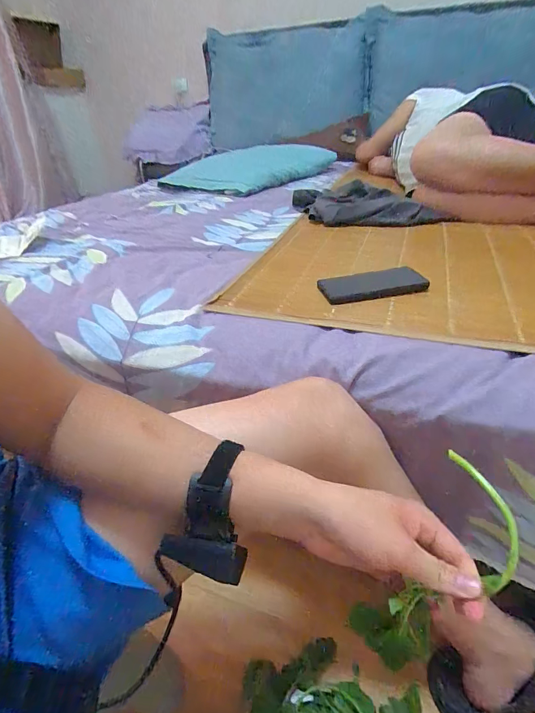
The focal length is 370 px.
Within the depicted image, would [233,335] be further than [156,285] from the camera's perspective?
No

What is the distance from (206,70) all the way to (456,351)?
7.376 ft

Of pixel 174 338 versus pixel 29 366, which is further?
pixel 174 338

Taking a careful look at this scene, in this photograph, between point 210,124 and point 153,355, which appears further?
point 210,124

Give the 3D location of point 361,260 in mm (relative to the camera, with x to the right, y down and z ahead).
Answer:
(204, -210, 806)

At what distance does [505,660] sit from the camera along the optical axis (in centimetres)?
50.9

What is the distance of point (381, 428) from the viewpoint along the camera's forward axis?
450 millimetres

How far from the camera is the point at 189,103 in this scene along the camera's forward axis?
88.62 inches

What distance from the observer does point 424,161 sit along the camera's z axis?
3.036 ft

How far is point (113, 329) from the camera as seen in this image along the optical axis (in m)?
0.576

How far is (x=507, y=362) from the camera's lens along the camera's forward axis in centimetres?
43.8

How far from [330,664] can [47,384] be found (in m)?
0.620

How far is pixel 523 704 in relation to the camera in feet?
1.619

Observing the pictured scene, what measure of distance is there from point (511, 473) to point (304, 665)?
0.460m

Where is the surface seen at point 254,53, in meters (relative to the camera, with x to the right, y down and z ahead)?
(-0.061, -1.382, 1.682)

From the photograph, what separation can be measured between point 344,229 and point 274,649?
0.859 metres

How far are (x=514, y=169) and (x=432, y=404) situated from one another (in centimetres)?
74.4

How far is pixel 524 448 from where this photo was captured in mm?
409

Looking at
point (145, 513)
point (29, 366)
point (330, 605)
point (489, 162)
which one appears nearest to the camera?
point (29, 366)

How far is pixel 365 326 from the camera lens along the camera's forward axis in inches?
20.03

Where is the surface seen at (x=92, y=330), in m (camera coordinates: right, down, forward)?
(-0.278, -0.042, 0.586)

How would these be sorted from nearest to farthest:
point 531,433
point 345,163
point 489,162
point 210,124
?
point 531,433 < point 489,162 < point 345,163 < point 210,124

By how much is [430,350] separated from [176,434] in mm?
325
